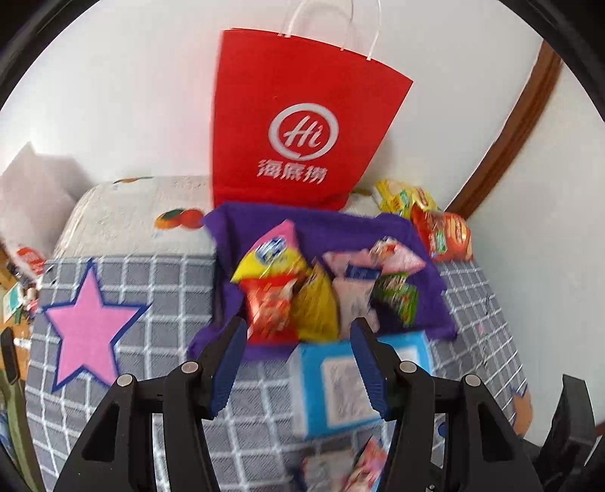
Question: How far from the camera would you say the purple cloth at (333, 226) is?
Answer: The depth is 36.1 cm.

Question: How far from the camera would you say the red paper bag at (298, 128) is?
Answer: The depth is 24.9 cm.

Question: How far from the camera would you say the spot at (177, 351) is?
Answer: The depth is 21.4 cm.

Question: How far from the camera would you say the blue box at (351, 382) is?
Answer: The depth is 18.7 cm.

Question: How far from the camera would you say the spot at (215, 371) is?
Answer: The depth is 7.2 cm.

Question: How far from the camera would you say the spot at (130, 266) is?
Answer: The depth is 24.8 cm.

